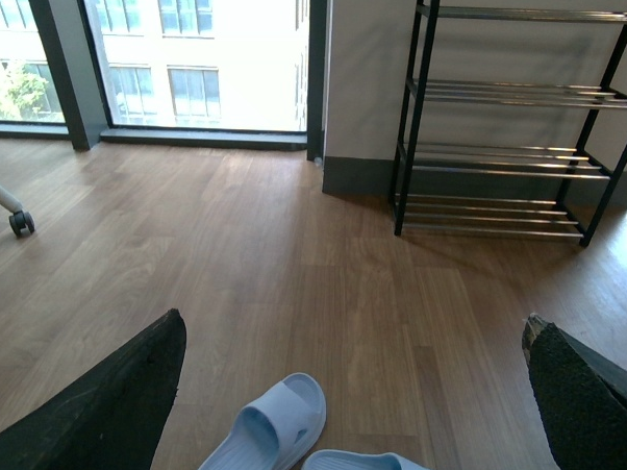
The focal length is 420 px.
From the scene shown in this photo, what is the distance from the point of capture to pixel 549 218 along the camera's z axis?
1125 millimetres

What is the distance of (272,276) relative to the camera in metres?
0.90

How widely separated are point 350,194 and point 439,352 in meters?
0.64

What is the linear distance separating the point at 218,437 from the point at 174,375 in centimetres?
56.5

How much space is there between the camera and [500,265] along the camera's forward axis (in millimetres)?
936

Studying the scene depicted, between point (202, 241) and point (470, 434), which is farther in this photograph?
point (202, 241)

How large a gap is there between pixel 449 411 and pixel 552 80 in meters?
0.86

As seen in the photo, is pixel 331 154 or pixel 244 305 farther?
pixel 331 154

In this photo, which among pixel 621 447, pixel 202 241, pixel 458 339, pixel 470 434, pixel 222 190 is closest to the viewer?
pixel 621 447

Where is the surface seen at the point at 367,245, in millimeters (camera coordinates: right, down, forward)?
(129, 25, 1005)

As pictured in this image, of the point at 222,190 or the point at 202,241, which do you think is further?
the point at 222,190

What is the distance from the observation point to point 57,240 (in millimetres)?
1017

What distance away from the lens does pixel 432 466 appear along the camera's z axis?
1.817 feet

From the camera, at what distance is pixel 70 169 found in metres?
1.42

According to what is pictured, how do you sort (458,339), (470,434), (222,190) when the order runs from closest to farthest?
(470,434), (458,339), (222,190)

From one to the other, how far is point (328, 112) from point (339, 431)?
820 mm

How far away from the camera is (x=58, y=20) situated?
4.586ft

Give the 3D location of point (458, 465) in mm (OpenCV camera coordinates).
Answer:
(197, 312, 556)

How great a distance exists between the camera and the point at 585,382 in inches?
3.05

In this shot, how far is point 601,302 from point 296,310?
2.015 ft

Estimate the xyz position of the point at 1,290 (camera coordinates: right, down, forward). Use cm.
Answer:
(-64.6, 11.4, 85.0)

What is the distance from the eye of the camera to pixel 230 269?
91.9cm

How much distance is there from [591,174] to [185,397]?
1.11 metres
